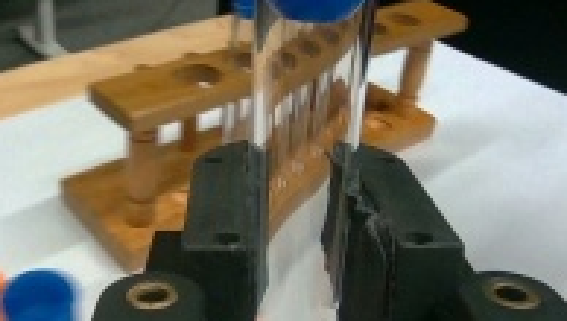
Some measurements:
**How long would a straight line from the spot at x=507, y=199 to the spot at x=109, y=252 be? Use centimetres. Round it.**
24cm

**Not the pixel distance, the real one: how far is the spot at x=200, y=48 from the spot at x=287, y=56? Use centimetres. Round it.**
51cm

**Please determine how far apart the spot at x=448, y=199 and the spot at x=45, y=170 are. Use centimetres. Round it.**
23cm

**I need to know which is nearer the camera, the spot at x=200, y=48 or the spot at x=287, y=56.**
The spot at x=287, y=56

